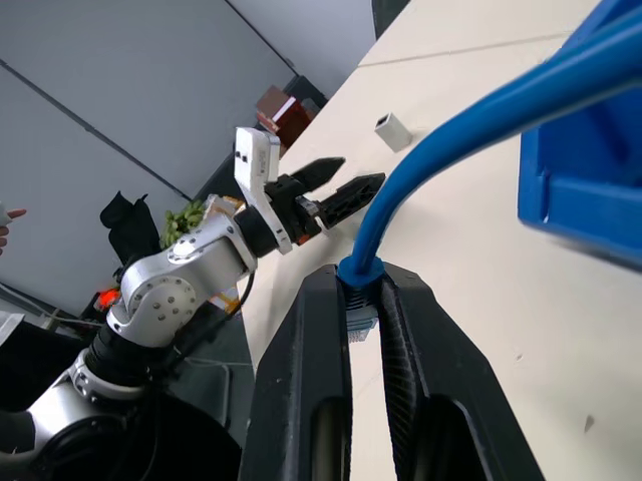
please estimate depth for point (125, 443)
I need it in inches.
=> 13
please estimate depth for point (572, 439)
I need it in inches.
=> 6
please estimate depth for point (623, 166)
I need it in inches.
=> 7
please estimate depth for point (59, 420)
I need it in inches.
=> 12
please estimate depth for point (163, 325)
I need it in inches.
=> 13
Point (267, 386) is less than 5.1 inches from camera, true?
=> Yes.
